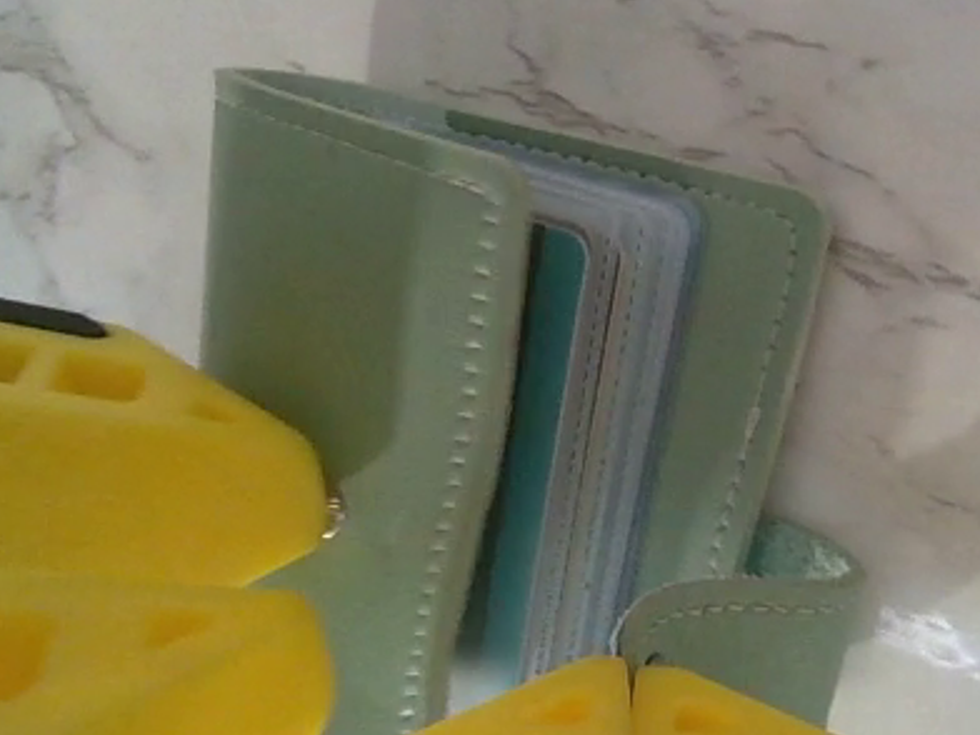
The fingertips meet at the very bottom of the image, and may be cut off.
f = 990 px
in-plane offset from the gripper axis to the teal card seen at [553, 386]: left by 0.9cm and up by 1.8cm
the teal card seen at [553, 386] along-axis distance ahead of gripper: 3.3cm
